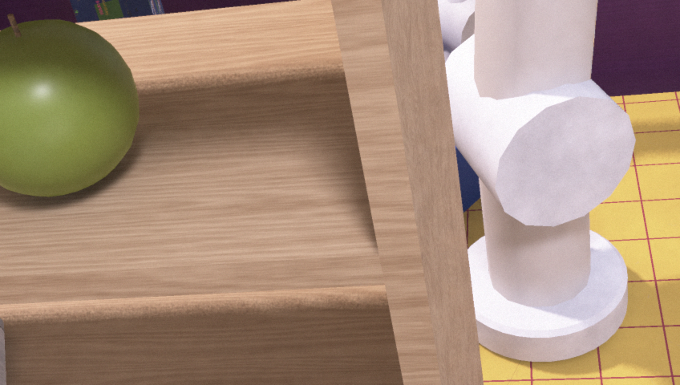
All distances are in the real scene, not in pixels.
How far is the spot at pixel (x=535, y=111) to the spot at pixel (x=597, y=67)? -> Roughly 18.3 inches.
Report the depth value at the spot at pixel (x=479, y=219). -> Roughly 38.2 inches.
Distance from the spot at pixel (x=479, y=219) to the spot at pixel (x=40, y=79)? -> Roughly 23.4 inches.
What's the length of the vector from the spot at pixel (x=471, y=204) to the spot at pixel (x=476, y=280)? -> Roughly 5.5 inches.
